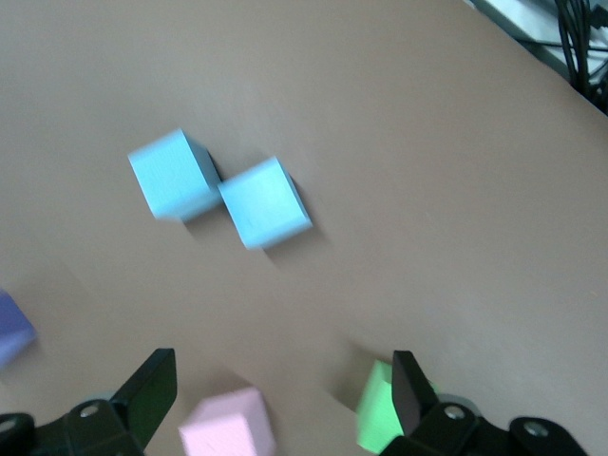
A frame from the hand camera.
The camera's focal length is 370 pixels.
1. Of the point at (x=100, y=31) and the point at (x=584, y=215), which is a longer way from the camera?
The point at (x=100, y=31).
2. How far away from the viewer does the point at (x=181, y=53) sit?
40.8 cm or so.
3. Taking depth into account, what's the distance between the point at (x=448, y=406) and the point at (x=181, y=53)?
Straight line: 43.1 cm.
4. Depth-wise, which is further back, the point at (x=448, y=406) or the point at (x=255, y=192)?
The farther one is the point at (x=255, y=192).
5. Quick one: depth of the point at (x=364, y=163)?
That's 38.3 cm.
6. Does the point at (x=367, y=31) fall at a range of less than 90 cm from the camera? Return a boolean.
true
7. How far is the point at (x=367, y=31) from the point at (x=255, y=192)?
~21.5 cm
